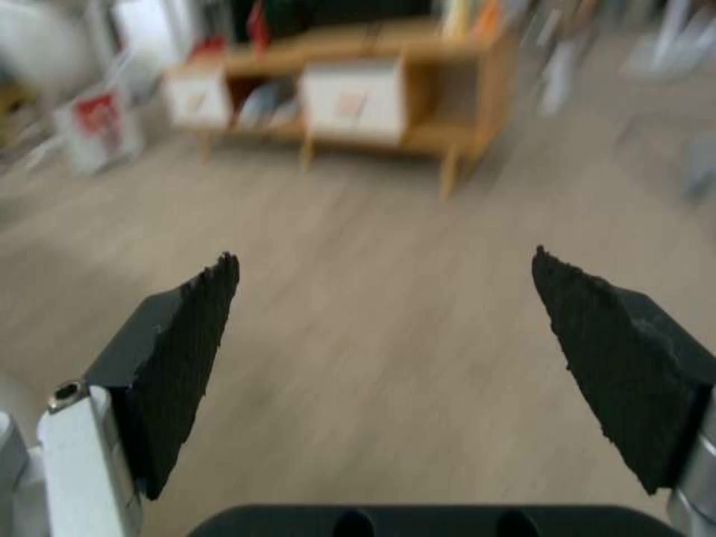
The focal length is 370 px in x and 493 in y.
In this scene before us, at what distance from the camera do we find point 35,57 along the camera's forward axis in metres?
2.09

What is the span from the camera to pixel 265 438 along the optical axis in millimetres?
733

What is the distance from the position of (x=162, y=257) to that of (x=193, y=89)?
30.51 inches

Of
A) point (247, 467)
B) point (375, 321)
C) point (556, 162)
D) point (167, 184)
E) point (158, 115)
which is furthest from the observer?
point (158, 115)

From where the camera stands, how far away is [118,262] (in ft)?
4.45

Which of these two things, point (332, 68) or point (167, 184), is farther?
point (167, 184)

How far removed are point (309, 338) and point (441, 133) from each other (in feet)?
2.31

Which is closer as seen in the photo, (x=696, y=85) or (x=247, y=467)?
(x=247, y=467)

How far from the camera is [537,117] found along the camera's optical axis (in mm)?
1600

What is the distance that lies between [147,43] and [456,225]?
3680 millimetres

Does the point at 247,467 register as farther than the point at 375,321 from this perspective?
No

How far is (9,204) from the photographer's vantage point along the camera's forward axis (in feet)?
6.75

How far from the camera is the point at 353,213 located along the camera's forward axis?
129.8 cm

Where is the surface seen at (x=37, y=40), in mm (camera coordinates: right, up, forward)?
(-1858, 992, 2083)

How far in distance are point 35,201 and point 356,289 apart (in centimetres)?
209.4

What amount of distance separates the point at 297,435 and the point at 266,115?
1.25 metres

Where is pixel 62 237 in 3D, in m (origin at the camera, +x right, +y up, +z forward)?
(-1.334, 0.110, 1.612)

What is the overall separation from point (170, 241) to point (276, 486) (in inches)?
40.01

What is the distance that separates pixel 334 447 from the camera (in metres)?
0.69

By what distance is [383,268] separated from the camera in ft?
3.43

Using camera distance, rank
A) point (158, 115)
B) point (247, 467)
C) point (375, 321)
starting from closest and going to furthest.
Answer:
1. point (247, 467)
2. point (375, 321)
3. point (158, 115)

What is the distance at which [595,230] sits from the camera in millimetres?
1005

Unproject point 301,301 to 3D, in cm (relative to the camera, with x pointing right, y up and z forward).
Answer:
(-16.2, -6.6, 101.1)
